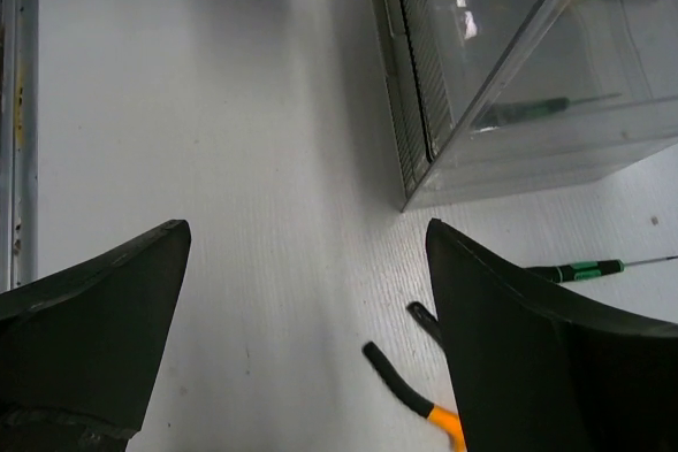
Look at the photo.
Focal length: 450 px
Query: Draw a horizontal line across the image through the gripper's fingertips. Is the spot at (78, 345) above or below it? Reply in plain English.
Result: The spot at (78, 345) appears below the gripper's fingertips in the image.
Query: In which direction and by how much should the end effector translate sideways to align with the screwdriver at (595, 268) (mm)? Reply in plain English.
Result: Lining my fingers up with the screwdriver at (595, 268) takes a sideways move of 205 mm to the right.
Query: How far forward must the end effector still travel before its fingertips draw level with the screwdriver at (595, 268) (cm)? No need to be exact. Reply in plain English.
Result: Counting only the direction the gripper points, the screwdriver at (595, 268) is ahead of the jaw tips by 8 cm.
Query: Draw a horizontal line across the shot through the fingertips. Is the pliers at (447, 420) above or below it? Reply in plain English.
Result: The pliers at (447, 420) appears below the fingertips in the shot.
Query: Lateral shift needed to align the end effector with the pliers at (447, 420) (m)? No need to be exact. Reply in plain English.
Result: The side offset from the fingertips to the pliers at (447, 420) works out to 0.09 m to the right.
